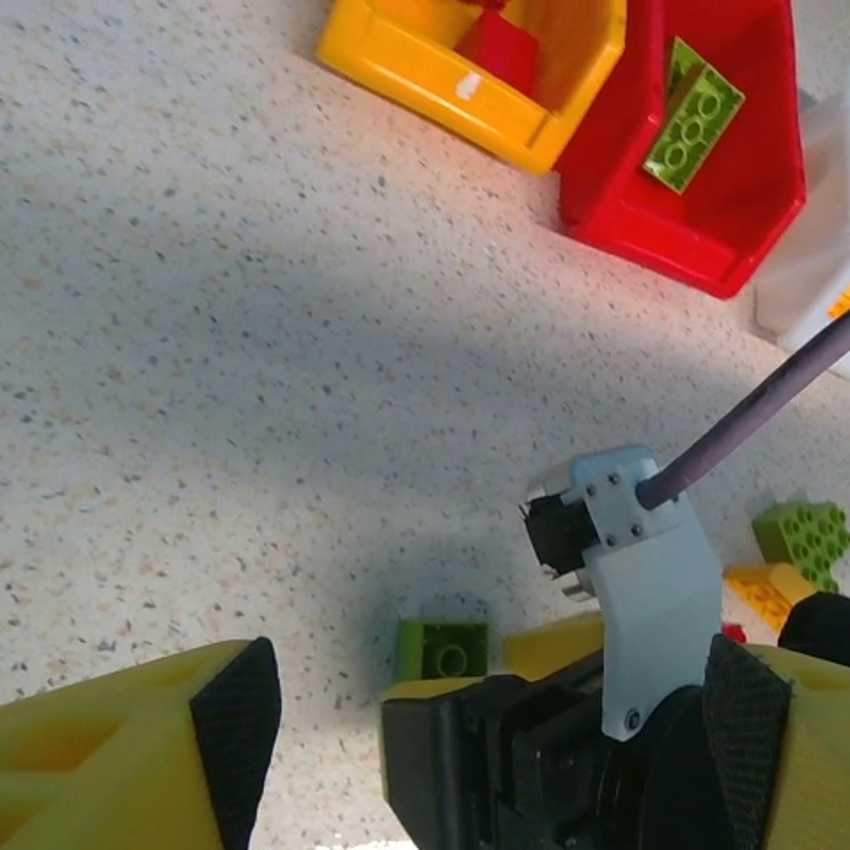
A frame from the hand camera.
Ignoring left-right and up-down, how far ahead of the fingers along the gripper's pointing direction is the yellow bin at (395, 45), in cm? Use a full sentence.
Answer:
Looking down the gripper's axis, the fingertips are behind the yellow bin at (395, 45) by 26.1 cm.
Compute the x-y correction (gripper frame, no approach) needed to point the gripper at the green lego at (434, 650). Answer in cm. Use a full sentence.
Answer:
It's 2.3 cm to the left and 13.0 cm down in the gripper's frame.
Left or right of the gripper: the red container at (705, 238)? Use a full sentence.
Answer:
From the hand's current position, the red container at (705, 238) is to the right.
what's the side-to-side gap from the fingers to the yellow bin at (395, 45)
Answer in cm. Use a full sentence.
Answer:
Measured sideways from the fingers, the position of the yellow bin at (395, 45) is 4.3 cm to the left.
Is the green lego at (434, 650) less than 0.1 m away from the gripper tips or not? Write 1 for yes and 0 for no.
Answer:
0
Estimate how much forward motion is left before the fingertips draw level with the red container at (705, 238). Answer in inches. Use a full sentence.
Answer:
Depth-wise, along the approach, the red container at (705, 238) lies in front of the fingers by 12.4 in.
